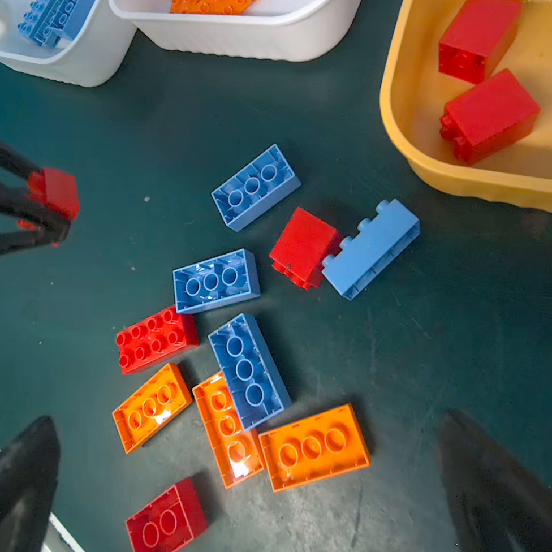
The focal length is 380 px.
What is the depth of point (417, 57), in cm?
26.2
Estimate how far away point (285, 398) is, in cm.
25.5
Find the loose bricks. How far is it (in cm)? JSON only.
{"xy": [313, 448], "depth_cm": 24.4}
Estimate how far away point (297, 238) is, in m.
0.265
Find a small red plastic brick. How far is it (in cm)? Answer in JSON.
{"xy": [54, 192], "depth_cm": 21.9}
